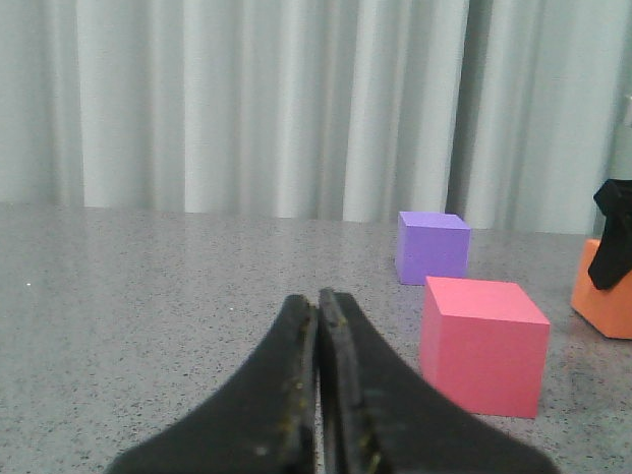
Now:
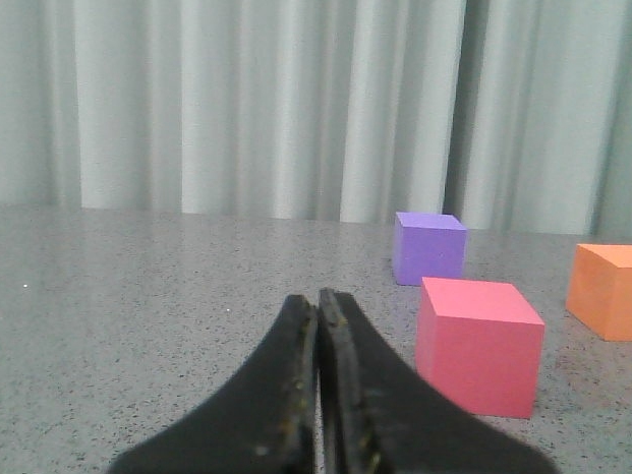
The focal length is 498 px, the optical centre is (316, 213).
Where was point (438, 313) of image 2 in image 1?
[442, 312]
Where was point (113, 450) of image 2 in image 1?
[117, 448]
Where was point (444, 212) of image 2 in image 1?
[447, 211]
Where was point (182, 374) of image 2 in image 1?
[186, 373]
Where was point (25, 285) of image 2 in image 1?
[28, 283]
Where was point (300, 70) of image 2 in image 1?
[303, 70]
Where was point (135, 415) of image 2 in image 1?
[139, 414]
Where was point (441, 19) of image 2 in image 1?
[444, 19]
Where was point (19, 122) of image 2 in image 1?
[22, 121]
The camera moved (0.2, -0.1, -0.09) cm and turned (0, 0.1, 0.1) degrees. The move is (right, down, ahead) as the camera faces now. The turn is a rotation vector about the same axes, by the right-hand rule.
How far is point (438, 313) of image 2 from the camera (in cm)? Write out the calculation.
Match in image 1: (442, 312)
Lens distortion: small
Without the rotation = (442, 312) rotated by (0, -0.1, -0.1) degrees = (441, 312)
Parallax in x = 441 - 438 = 3 px, too small to triangulate
Depth ~ 28.6 cm
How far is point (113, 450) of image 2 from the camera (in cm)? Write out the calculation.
Match in image 1: (117, 448)
Lens distortion: small
Without the rotation = (117, 448) rotated by (0, -0.1, -0.1) degrees = (116, 449)
Parallax in x = 116 - 113 = 3 px, too small to triangulate
Depth ~ 25.3 cm
